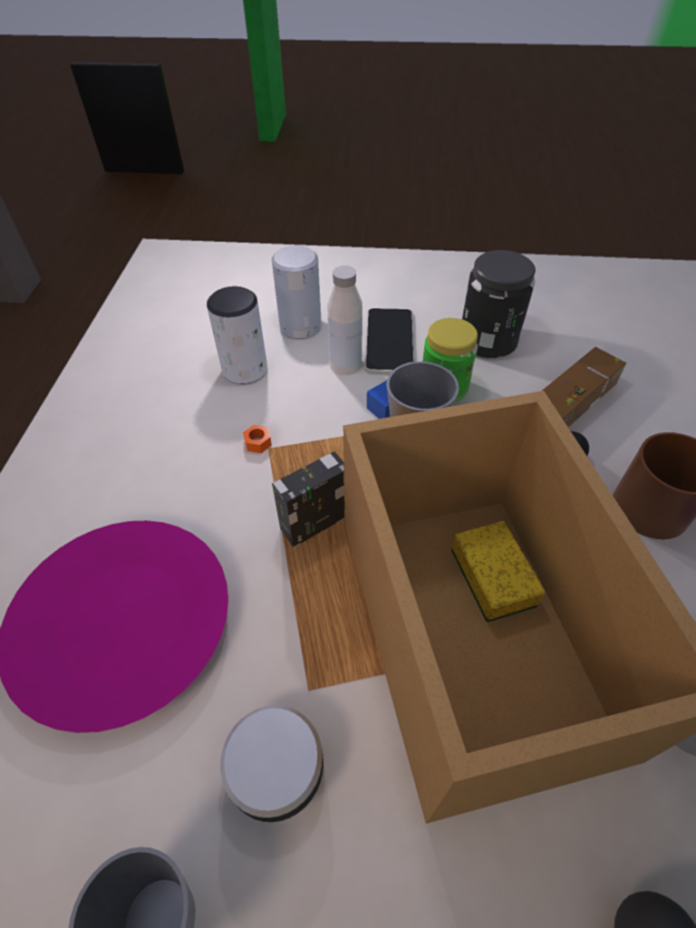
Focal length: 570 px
| the plate at pixel 112,626–the sponge at pixel 497,571 distance | 39.4 cm |
| est. distance the jar at pixel 498,300 to the surface at 336,445 | 29.3 cm |
| relative depth the jar at pixel 498,300 wrt the plate at pixel 112,626 | 18.3 cm |
| distance from camera to the sponge at pixel 497,571 | 57.7 cm |
